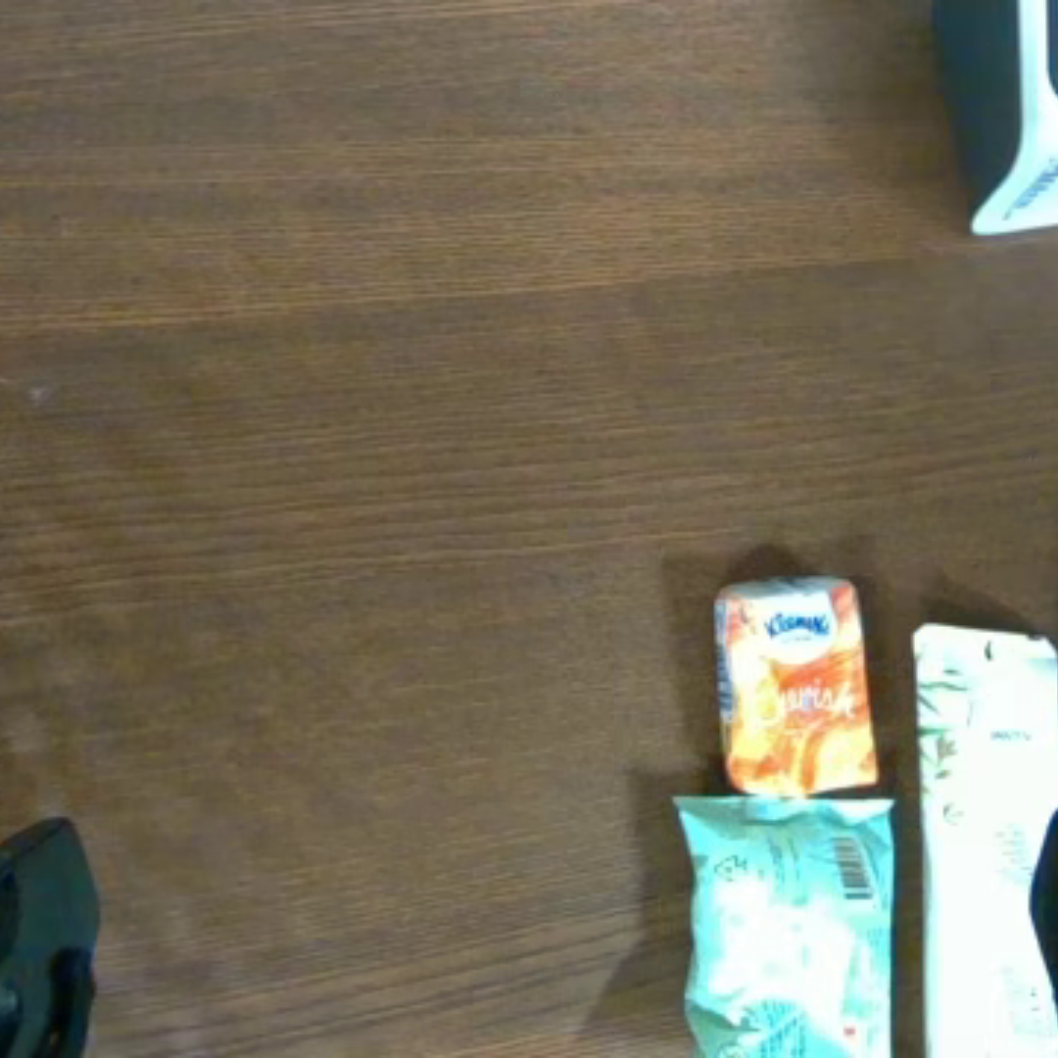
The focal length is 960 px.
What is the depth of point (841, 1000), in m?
0.334
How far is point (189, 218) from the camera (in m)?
0.367
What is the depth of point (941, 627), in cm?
36.8
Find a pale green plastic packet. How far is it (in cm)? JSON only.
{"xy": [792, 856], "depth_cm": 34.4}
